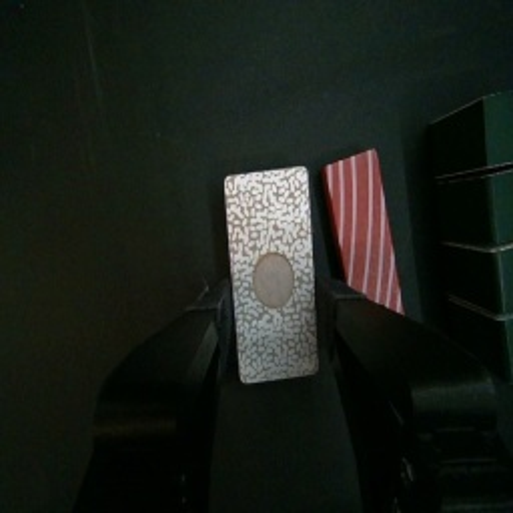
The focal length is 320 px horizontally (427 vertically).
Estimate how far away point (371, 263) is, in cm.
14.6
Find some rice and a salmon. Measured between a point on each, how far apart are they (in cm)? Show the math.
Rice: at (275, 273), depth ≈ 13.6 cm
Salmon: at (375, 233), depth ≈ 14.6 cm
Gap across the image ≈ 4.9 cm
Depth gap = 14.6 − 13.6 = 1.0 cm
Total distance = √(gap across the image² + depth gap²) = √(4.9² + 1.0²) = 5.0 cm
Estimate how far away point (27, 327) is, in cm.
15.1
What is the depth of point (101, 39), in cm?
14.9
